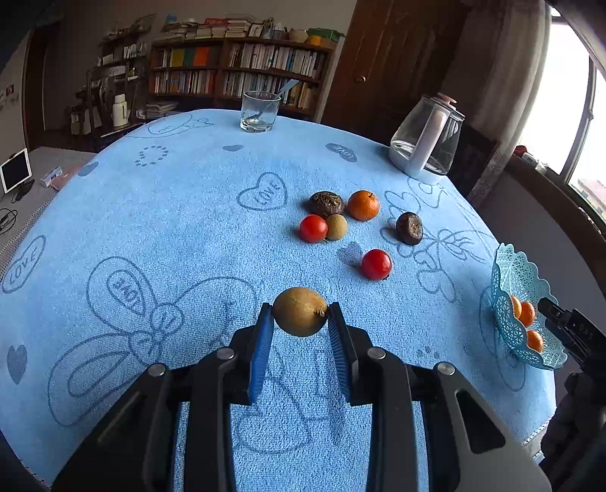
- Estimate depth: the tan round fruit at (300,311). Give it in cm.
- Approximately 10.9 centimetres.
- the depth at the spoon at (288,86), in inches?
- Its depth is about 13.5 inches.
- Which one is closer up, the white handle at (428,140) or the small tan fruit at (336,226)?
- Should be the small tan fruit.
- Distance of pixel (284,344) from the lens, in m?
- Depth: 0.158 metres.
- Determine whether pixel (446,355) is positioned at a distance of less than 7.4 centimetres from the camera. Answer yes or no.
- No
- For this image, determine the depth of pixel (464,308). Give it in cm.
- Roughly 22.1 centimetres.
